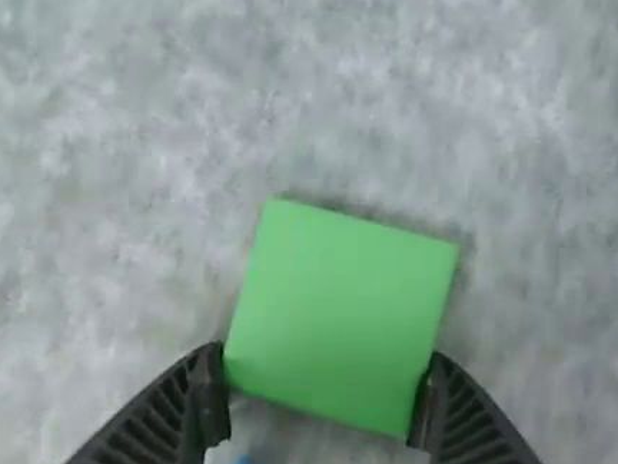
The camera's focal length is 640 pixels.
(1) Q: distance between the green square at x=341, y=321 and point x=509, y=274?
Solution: 0.034 m.
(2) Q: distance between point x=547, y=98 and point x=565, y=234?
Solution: 0.026 m.
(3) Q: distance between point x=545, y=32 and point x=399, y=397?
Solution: 0.073 m.
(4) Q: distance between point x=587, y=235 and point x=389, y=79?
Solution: 0.048 m.
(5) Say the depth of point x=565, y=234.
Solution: 0.121 m.
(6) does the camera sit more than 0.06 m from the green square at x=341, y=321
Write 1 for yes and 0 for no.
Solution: 1
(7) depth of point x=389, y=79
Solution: 0.126 m.
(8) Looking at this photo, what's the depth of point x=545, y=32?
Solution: 0.122 m.
